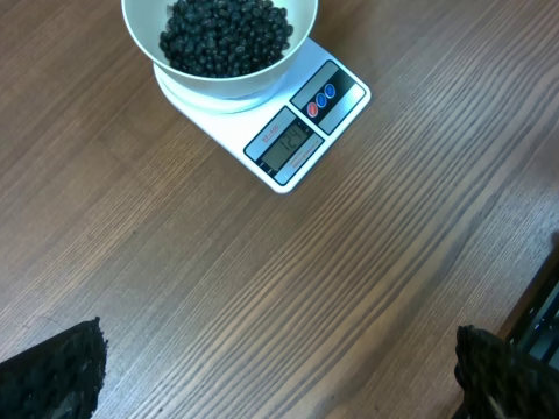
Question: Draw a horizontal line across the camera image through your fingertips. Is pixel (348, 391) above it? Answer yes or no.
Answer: No.

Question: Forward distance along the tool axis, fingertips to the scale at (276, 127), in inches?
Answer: Only counting the approach direction, the scale is forward of the fingertip plane by 12.3 inches.

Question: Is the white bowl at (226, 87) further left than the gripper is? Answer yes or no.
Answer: yes

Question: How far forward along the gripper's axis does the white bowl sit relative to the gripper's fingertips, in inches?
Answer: Depth-wise, along the approach, the white bowl lies in front of the fingers by 10.4 inches.

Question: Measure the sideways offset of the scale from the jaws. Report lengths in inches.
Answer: The TCP must translate sideways to align with the scale, by 0.5 inches left.

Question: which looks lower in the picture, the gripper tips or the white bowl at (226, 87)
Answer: In the picture, the gripper tips appear lower than the white bowl at (226, 87).

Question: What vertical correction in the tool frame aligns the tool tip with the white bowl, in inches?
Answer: The TCP, moving up or down in the tool frame to center on the white bowl, needs to go 1.0 inches up.

